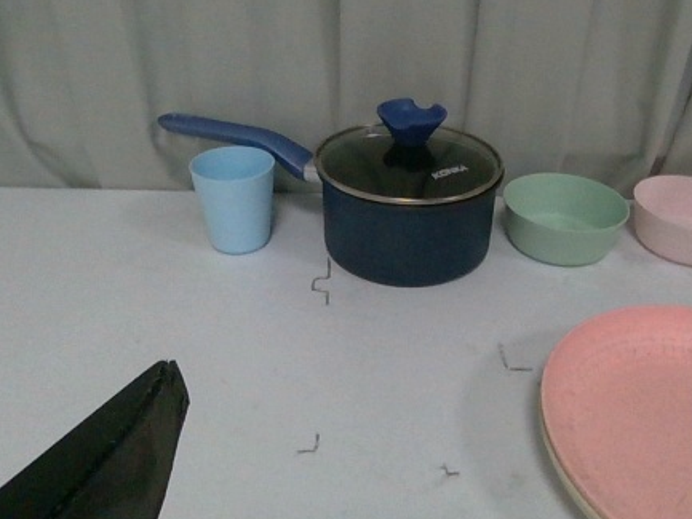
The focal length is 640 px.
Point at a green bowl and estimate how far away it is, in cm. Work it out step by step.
Position in the image: (574, 235)
Endpoints: (505, 219), (627, 219)
Size in the image = 627 - 505 = 122 px
Real size ≈ 11.5 cm
Distance = focal length × real size / size in the image = 640 × 11.5 / 122 = 60.3 cm
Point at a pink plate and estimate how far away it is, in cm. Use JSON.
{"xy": [620, 411], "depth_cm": 42.4}
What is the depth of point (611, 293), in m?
0.564
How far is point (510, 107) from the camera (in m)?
0.632
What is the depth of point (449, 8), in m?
0.573
